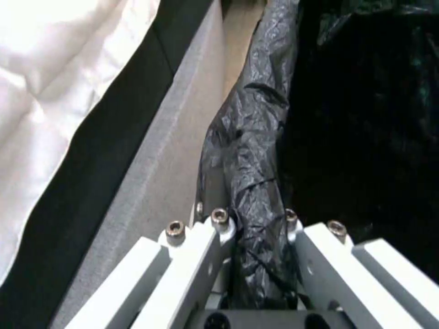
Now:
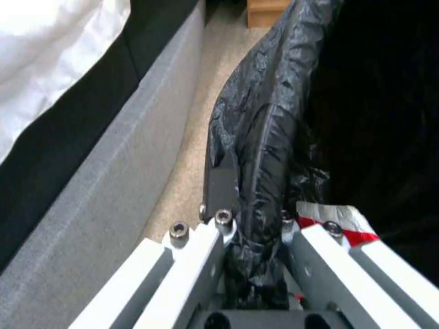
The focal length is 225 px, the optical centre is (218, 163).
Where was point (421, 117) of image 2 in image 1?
out of view
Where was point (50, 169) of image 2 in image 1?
[104, 171]
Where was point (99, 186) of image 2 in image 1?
[150, 183]
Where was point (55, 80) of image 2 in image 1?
[100, 72]
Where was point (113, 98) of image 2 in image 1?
[151, 94]
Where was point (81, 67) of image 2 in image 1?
[123, 56]
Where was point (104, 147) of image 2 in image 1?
[150, 144]
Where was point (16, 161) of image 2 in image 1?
[73, 165]
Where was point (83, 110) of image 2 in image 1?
[127, 109]
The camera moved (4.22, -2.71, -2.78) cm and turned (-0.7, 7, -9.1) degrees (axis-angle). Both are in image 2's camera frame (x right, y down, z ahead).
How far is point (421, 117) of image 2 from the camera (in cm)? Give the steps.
Match in image 1: out of view, so can't triangulate
Estimated depth ≈ 18.3 cm
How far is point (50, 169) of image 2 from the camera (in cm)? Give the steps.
Match in image 1: (104, 171)
Lens distortion: small
Without the rotation = (104, 171) rotated by (0.7, -7, 9.1) degrees = (67, 147)
Shift in y = 147 - 169 = -22 px
Pixels from centre = 147 - 163 = -16 px
Depth = (focal length × move down - pixels from centre × move ahead) / shift = (225 × (-2.71) - (-16) × (-2.78)) / (-22) = (-609.75 - 44.48) / (-22) = -654.23 / (-22) = 29.7 cm
